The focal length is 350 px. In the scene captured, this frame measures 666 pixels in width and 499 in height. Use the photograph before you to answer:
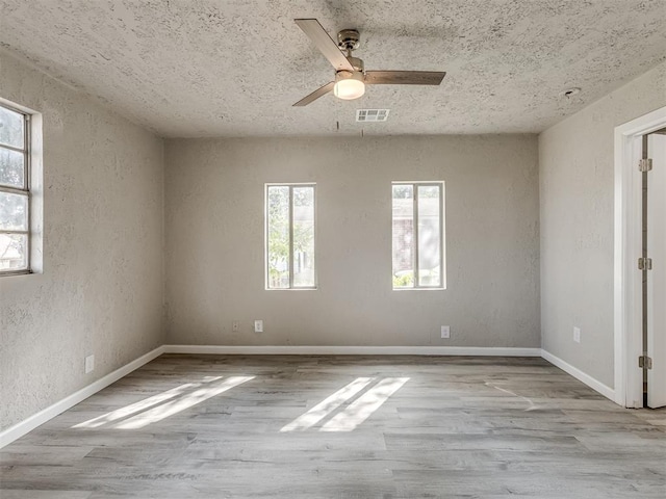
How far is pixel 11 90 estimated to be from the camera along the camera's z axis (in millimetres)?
2283

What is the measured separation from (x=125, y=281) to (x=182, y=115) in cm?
175

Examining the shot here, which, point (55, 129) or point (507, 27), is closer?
point (507, 27)

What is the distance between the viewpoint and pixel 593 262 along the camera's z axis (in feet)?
10.2

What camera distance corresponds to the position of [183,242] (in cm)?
416

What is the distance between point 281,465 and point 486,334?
2.92 meters

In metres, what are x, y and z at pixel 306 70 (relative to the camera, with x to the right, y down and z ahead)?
(-0.19, -1.29, 2.49)

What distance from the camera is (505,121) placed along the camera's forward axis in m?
3.57

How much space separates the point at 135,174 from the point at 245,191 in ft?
3.74

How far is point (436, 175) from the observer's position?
13.4 feet

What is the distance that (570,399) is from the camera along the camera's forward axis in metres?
2.87

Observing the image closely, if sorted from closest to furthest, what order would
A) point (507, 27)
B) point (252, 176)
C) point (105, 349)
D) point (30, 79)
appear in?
point (507, 27) < point (30, 79) < point (105, 349) < point (252, 176)

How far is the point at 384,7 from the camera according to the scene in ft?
6.02

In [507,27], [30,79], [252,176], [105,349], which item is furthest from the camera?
[252,176]

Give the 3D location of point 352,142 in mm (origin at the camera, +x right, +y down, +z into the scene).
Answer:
(227, -1258, 4082)

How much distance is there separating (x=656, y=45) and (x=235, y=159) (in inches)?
147

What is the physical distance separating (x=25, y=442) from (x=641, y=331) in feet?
14.9

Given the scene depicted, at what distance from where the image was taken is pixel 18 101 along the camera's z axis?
2.33 meters

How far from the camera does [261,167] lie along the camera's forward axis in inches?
162

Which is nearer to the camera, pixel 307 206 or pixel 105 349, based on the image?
pixel 105 349

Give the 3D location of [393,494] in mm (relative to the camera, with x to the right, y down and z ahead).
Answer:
(316, 1272, 1796)

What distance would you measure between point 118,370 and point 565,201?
4.74 m

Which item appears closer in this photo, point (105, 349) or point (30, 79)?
point (30, 79)
